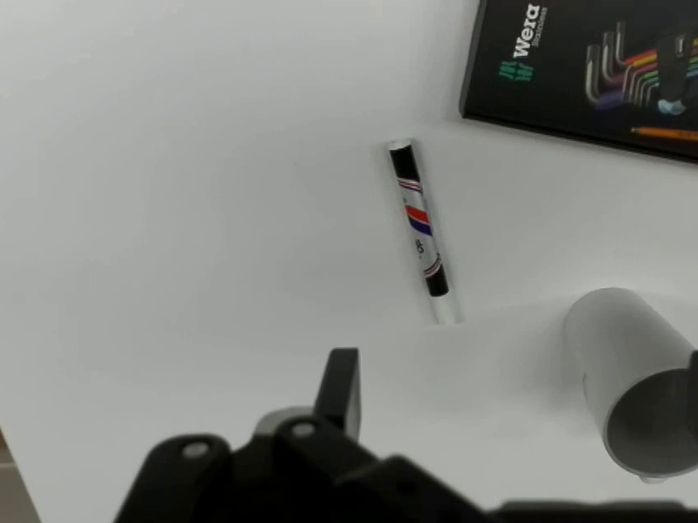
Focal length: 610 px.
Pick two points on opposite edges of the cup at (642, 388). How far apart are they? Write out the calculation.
Physical size ≈ 14.5 cm
Opposite edges: (608, 288), (673, 475)
Apparent size = √((673 − 608)² + (475 − 288)²) = 198 px
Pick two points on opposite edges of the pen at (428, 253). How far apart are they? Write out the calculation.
Physical size ≈ 14.6 cm
Opposite edges: (397, 141), (447, 323)
Apparent size = √((447 − 397)² + (323 − 141)²) = 189 px
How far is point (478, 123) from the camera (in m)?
0.419
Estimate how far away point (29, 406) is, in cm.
51.8
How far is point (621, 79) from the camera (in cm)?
37.8
